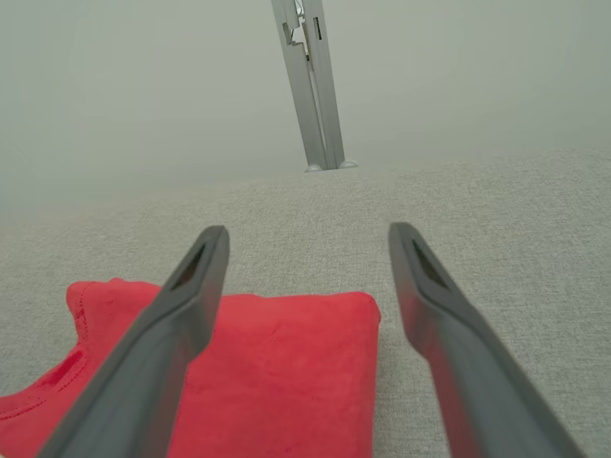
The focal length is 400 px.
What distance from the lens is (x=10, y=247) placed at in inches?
18.04

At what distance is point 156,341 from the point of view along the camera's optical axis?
7.2cm

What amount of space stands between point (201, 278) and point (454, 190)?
12.89 inches

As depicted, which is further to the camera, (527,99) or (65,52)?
(65,52)

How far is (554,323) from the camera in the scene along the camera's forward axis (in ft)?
0.776

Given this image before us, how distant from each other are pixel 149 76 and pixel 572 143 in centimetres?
76.4

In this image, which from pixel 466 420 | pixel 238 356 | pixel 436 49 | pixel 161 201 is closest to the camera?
pixel 466 420

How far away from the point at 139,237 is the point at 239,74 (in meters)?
0.418

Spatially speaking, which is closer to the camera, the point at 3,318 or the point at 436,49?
the point at 3,318

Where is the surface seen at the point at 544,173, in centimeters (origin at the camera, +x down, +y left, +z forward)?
(-5.1, -22.0, 37.1)

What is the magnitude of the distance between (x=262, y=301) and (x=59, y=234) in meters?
0.342

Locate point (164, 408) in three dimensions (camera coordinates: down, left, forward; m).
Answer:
(0.030, 0.024, 0.069)

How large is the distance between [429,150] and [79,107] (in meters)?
0.702

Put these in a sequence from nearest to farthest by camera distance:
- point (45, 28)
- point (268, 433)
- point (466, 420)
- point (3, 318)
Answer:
point (466, 420) < point (268, 433) < point (3, 318) < point (45, 28)

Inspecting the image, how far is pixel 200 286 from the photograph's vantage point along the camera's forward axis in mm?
86

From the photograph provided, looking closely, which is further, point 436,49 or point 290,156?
point 290,156

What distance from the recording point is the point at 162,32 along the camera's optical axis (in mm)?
681

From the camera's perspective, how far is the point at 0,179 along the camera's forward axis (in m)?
0.942

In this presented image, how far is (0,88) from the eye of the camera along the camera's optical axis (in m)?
0.795

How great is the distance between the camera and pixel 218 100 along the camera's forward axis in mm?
739

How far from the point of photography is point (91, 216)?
482 millimetres

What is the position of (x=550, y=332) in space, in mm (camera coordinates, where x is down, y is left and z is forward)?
(59, -138, 232)

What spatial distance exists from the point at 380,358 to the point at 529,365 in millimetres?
78
